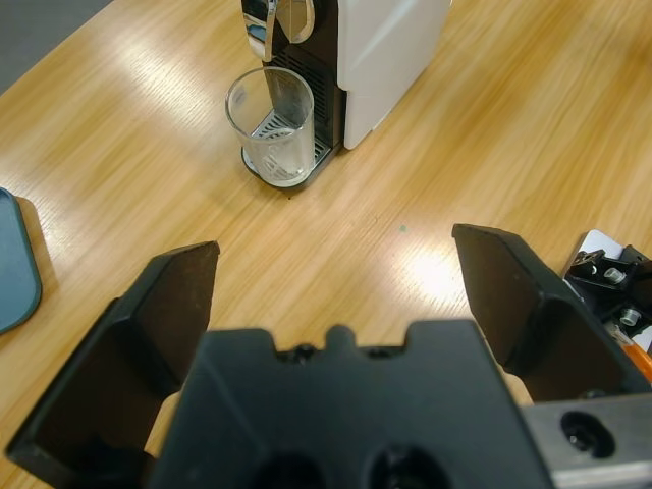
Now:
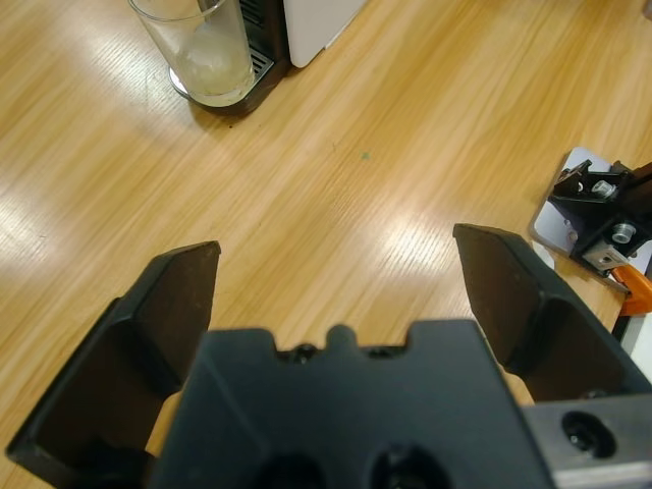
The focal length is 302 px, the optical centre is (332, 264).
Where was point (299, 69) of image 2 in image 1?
[349, 150]
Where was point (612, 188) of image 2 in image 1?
[622, 276]
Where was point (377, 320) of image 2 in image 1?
hidden
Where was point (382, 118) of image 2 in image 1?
[419, 195]
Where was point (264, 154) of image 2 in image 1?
[317, 223]
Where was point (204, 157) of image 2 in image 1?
[266, 223]
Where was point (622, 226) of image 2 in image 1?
[629, 311]
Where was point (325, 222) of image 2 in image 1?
[367, 286]
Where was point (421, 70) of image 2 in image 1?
[455, 153]
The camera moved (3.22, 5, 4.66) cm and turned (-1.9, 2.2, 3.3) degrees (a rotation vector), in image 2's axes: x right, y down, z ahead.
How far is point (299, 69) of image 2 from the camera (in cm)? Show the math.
Match in image 1: (349, 150)
Lens distortion: small
Corrected for the turn = (349, 150) rotated by (1.9, -2.2, -3.3) degrees = (331, 138)
Disparity in y = 138 - 69 = 69 px
Pixels from centre = 138 - 264 = -126 px
Depth = (focal length * move down - pixels from centre * move ahead) / disparity = (302 * 5 - (-126) * 4.66) / 69 = (1510 - (-587.16)) / 69 = 2097.16 / 69 = 30.4 cm
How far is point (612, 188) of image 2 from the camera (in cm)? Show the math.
Match in image 1: (622, 276)
Lens distortion: small
Corrected for the turn = (622, 276) rotated by (1.9, -2.2, -3.3) degrees = (600, 250)
Disparity in y = 250 - 188 = 62 px
Pixels from centre = 250 - 264 = -14 px
Depth = (focal length * move down - pixels from centre * move ahead) / disparity = (302 * 5 - (-14) * 4.66) / 62 = (1510 - (-65.24)) / 62 = 1575.24 / 62 = 25.4 cm
